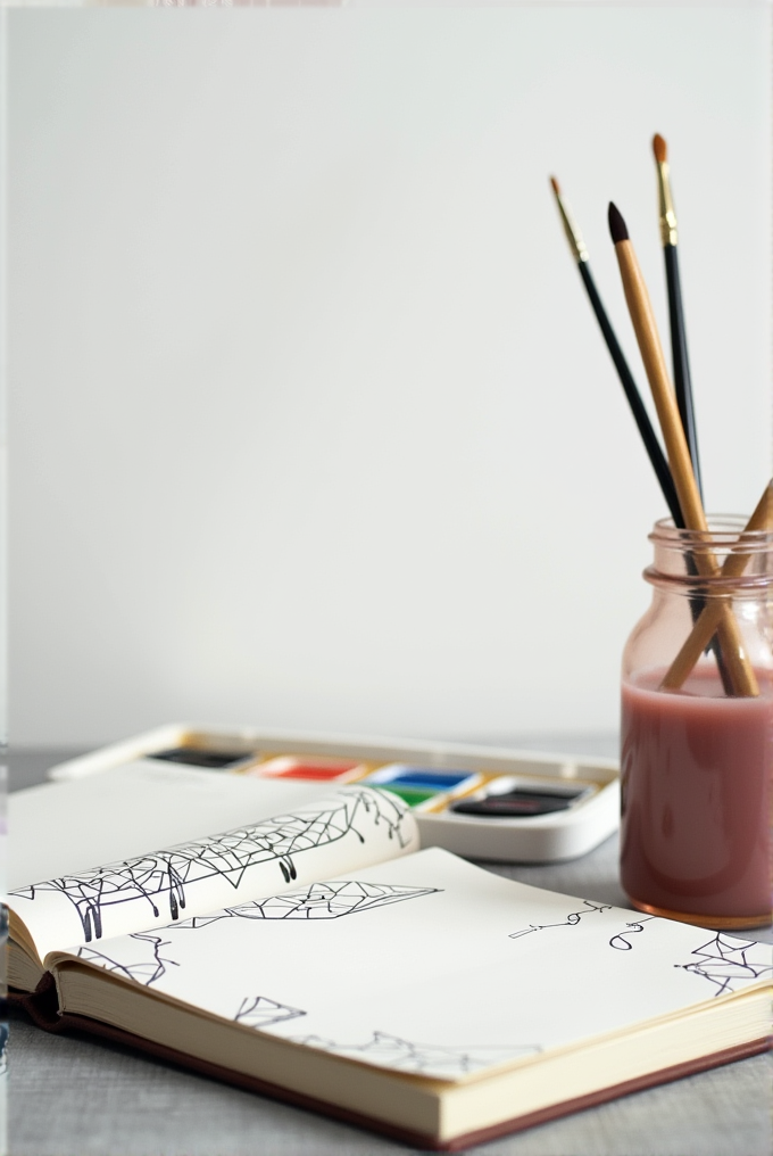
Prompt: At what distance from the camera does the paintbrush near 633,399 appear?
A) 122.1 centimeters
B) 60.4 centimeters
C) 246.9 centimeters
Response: B) 60.4 centimeters

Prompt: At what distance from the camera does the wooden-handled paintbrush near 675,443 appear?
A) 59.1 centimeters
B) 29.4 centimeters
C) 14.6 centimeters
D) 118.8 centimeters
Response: A) 59.1 centimeters

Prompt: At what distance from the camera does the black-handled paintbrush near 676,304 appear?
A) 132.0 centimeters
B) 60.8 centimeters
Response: B) 60.8 centimeters

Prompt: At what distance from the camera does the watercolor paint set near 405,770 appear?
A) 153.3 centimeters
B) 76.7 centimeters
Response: B) 76.7 centimeters

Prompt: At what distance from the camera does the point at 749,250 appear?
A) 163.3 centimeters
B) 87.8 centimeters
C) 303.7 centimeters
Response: B) 87.8 centimeters

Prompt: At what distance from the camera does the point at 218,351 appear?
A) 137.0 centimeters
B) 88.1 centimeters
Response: B) 88.1 centimeters

